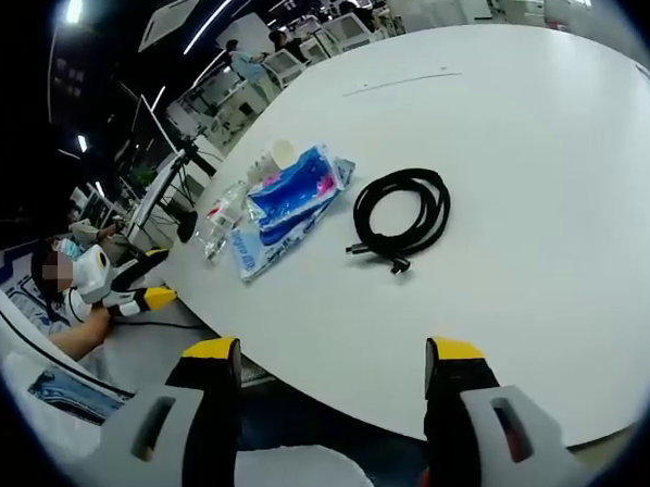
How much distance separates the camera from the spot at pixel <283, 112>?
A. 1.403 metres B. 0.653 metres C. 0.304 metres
B
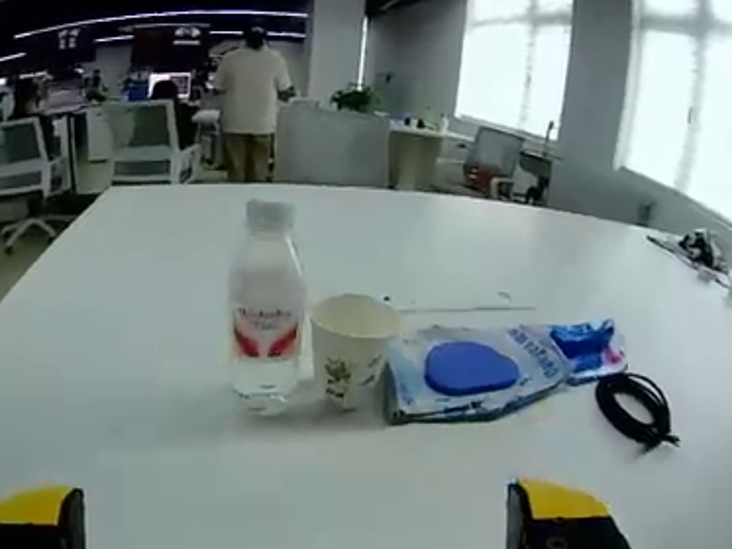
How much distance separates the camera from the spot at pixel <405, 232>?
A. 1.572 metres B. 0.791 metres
B
